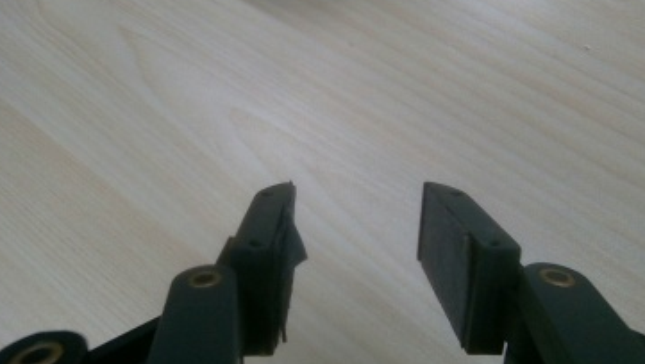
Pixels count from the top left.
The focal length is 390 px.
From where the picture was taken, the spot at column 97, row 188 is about 7.3in away.
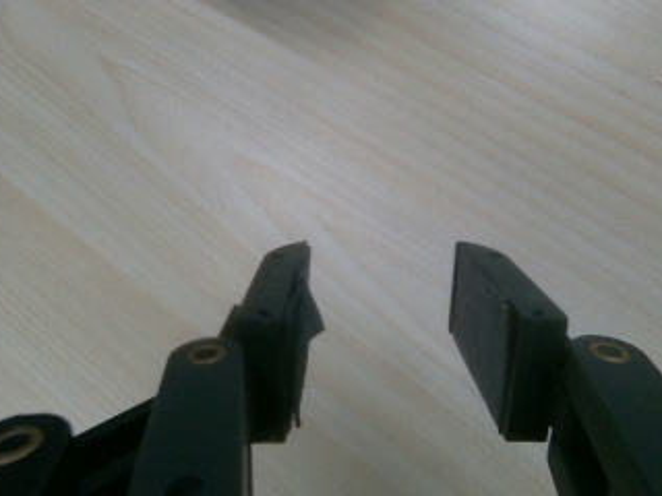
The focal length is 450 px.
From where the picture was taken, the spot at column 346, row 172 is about 7.1in away.
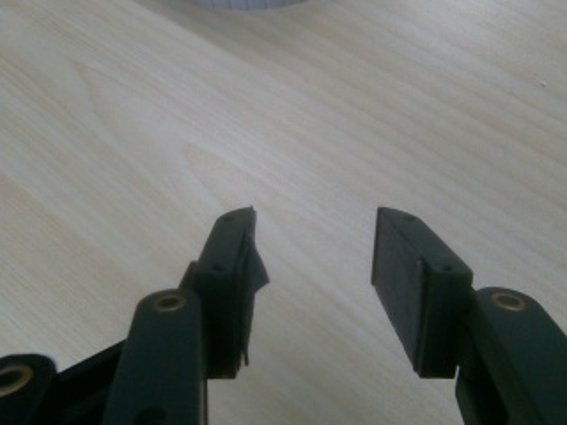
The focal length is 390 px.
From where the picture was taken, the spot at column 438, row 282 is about 2.8in away.
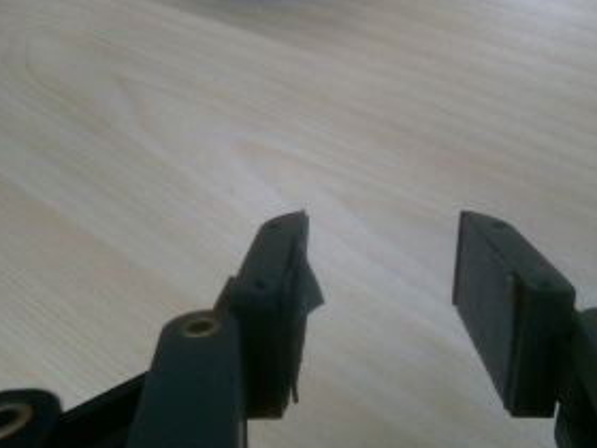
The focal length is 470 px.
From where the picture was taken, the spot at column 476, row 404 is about 5.4in away.
